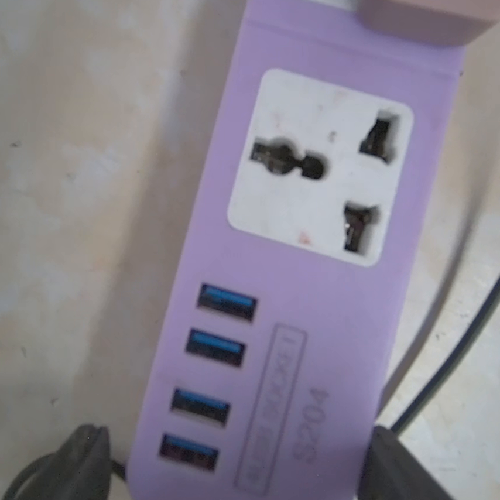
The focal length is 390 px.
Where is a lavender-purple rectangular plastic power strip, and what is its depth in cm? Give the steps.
Position in the image: (277, 491)
Endpoints: (202, 174), (420, 230)
Span in the image = sqrt((420 - 202)^2 + (230 - 174)^2) = 225 px
Actual span ≈ 4.6 cm
Distance = focal length * actual span / span in the image = 390 * 4.6 / 225 = 8.0 cm
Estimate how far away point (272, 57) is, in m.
0.083
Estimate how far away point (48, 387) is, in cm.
10.5
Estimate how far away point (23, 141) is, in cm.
10.7
